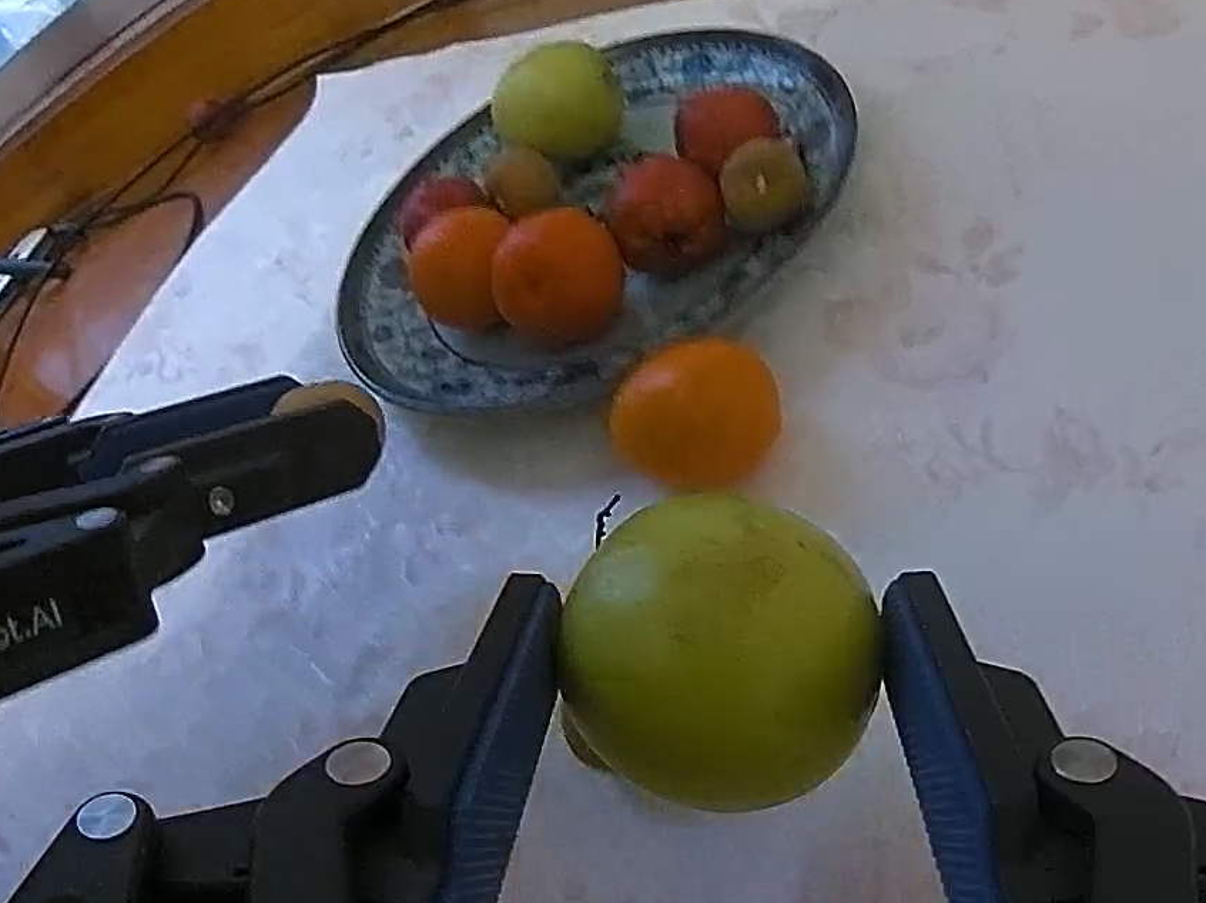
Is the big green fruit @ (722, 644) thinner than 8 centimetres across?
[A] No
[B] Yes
[B] Yes
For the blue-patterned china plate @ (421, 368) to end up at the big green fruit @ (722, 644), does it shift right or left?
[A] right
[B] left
[A] right
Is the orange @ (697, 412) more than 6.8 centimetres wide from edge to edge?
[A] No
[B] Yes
[A] No
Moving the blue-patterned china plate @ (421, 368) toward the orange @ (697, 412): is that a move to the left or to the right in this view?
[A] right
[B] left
[A] right
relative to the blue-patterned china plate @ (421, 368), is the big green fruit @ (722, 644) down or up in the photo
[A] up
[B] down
[B] down
